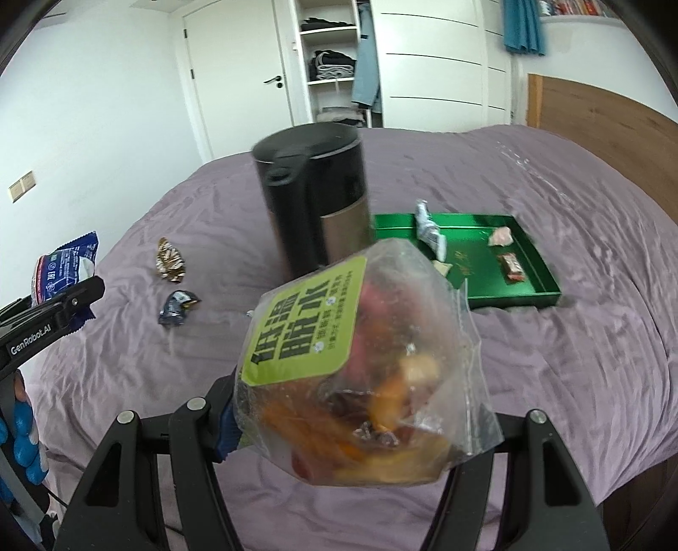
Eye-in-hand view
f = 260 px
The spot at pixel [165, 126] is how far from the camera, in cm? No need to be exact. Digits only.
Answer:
144
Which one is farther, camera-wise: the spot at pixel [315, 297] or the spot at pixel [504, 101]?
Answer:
spot at pixel [504, 101]
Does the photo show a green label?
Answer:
Yes.
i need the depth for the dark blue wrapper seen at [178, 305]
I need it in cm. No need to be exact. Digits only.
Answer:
35
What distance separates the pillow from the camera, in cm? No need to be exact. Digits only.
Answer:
No pillow visible.
